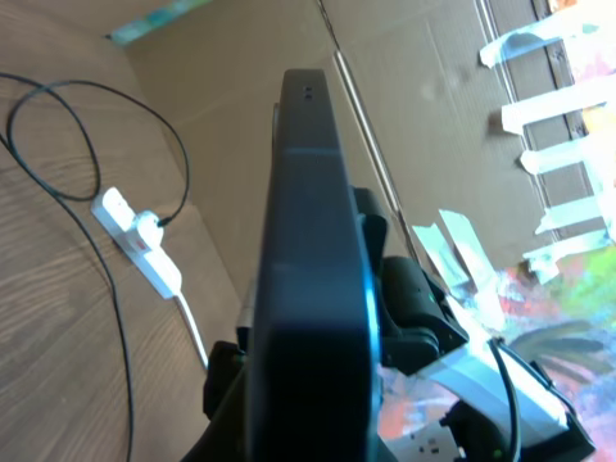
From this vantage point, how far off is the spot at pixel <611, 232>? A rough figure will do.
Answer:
972 millimetres
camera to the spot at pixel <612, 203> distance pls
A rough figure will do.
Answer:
956 millimetres
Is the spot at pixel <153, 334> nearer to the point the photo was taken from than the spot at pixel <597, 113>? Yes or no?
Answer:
Yes
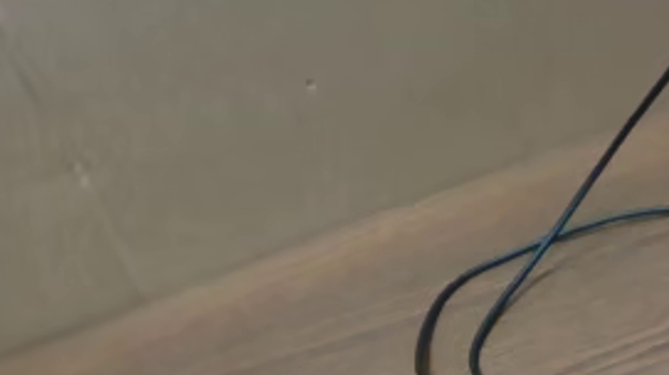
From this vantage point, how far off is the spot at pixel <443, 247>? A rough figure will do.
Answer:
552 millimetres
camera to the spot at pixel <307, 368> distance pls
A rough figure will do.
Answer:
475 millimetres
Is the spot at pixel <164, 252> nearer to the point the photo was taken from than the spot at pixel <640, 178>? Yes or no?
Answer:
No
